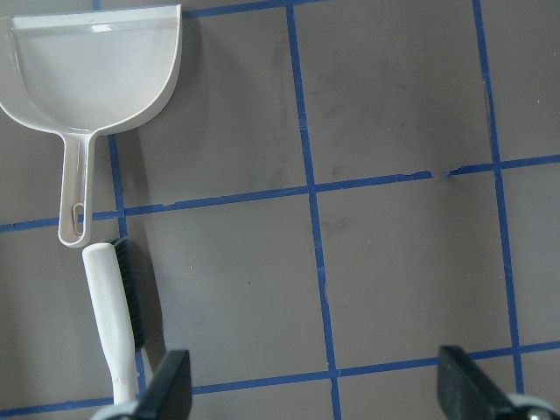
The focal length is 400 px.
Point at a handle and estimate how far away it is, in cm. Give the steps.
Location: (76, 192)
Opposite edges: (74, 247), (78, 134)
Size in pixels = √((78 − 74)² + (247 − 134)²) = 113 px
Actual size ≈ 12.9 cm
Depth = focal length × actual size ÷ size in pixels = 400 × 12.9 ÷ 113 = 45.7 cm
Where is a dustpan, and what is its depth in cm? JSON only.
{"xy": [84, 76], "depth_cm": 51.2}
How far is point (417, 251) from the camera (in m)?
0.519
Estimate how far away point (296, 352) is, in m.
0.521
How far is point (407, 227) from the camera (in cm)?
51.8
